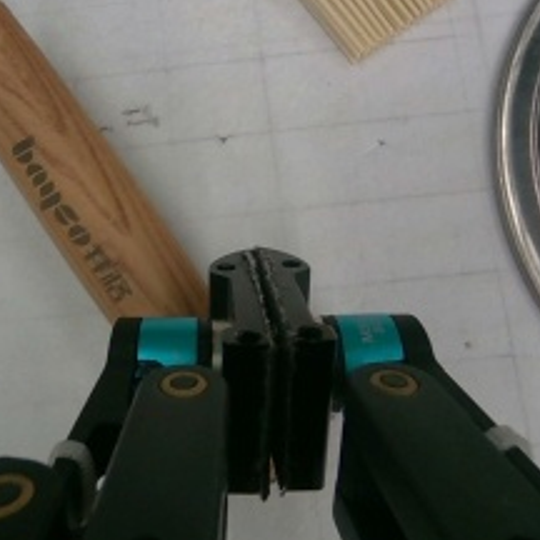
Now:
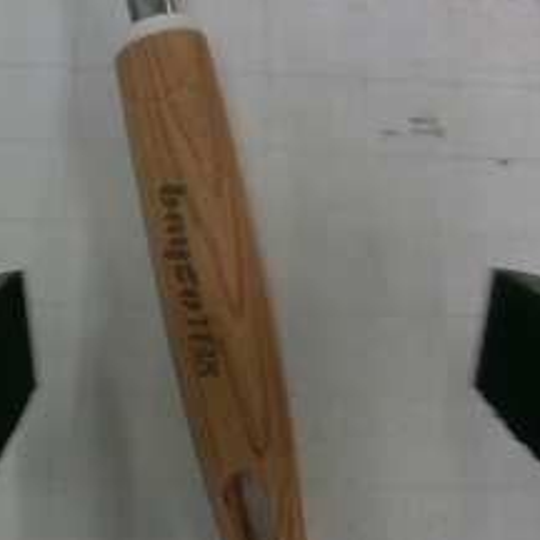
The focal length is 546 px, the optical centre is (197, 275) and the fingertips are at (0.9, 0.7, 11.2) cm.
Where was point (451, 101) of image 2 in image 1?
[164, 87]
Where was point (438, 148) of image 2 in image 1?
[154, 136]
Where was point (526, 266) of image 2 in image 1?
[253, 240]
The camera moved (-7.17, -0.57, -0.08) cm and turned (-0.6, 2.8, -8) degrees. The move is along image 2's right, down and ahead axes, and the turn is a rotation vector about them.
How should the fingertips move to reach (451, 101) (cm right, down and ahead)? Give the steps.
Same point in image 1: (164, 87)
Lens distortion: small
Without the rotation = (164, 87) rotated by (0.6, -2.8, 8) degrees = (164, 75)
Disparity in x = 164 - 451 = -287 px
Pixels from centre = 164 - 197 = -33 px
Depth = (focal length · move right - pixels from centre · move ahead) / disparity = (546 · (-7.17) - (-33) · (-0.08)) / (-287) = (-3914.82 - 2.64) / (-287) = -3917.46 / (-287) = 13.6 cm
Right of the camera = (x - centre x) · depth / focal length = (451 - 197) · 13.6 / 546 = 6.3 cm
Down from the camera = (y - centre y) · depth / focal length = (101 - 275) · 13.6 / 546 = -4.3 cm
From the fingertips = (right, down, depth) - fingertips = (6.3, -4.3, 13.6) - (0.9, 0.7, 11.2) = (5.4, -5.0, 2.4) cm
Between the fingers? no
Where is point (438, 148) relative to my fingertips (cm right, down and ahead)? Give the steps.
Same point in image 1: (154, 136)
Lens distortion: small
Without the rotation = (154, 136) rotated by (0.6, -2.8, 8) degrees = (147, 123)
Disparity in x = 147 - 438 = -291 px
Pixels from centre = 147 - 197 = -50 px
Depth = (focal length · move right - pixels from centre · move ahead) / disparity = (546 · (-7.17) - (-50) · (-0.08)) / (-291) = (-3914.82 - 4) / (-291) = -3918.82 / (-291) = 13.5 cm
Right of the camera = (x - centre x) · depth / focal length = (438 - 197) · 13.5 / 546 = 6.0 cm
Down from the camera = (y - centre y) · depth / focal length = (148 - 275) · 13.5 / 546 = -3.1 cm
From the fingertips = (right, down, depth) - fingertips = (6.0, -3.1, 13.5) - (0.9, 0.7, 11.2) = (5.1, -3.8, 2.3) cm
Between the fingers? no
